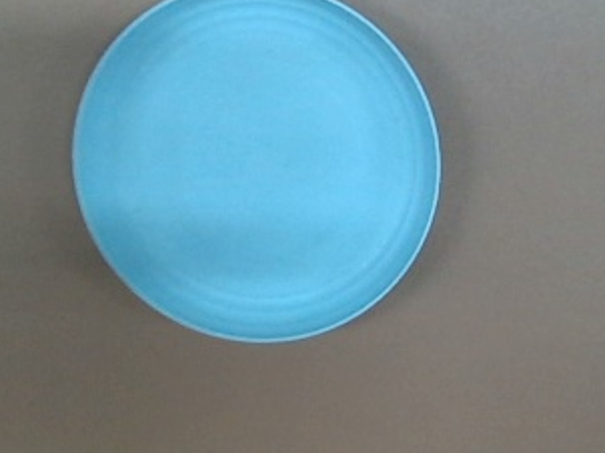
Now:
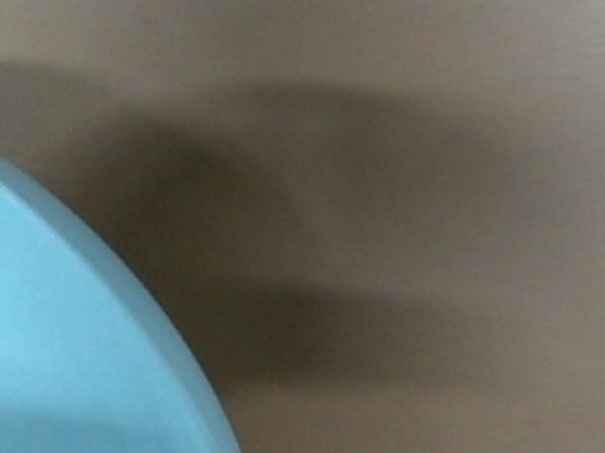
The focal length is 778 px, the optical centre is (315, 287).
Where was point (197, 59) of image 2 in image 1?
out of view
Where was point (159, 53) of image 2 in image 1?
out of view
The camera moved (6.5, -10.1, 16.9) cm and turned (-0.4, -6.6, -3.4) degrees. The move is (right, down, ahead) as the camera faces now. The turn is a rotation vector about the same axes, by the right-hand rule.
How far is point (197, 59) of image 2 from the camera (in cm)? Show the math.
In image 1: out of view, so can't triangulate
Depth ≈ 23.5 cm
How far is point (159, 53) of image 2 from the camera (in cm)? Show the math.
In image 1: out of view, so can't triangulate
Depth ≈ 23.6 cm
